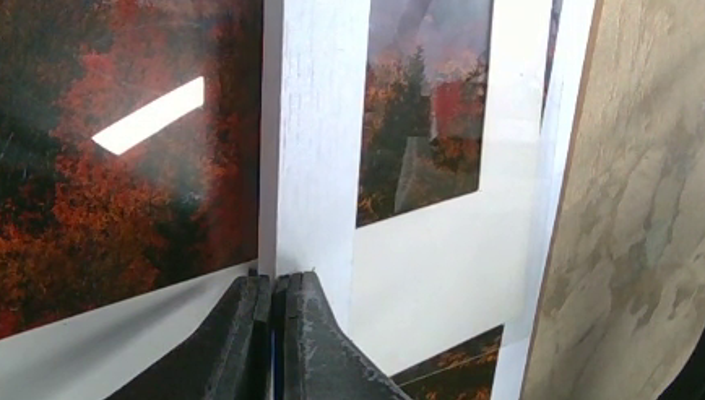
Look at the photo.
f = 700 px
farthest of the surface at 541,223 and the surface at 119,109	The surface at 541,223
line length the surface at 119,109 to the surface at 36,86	16 mm
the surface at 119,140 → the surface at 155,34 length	22 mm
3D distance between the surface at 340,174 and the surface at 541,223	93 mm
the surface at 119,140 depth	134 mm
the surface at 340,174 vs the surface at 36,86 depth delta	44 mm
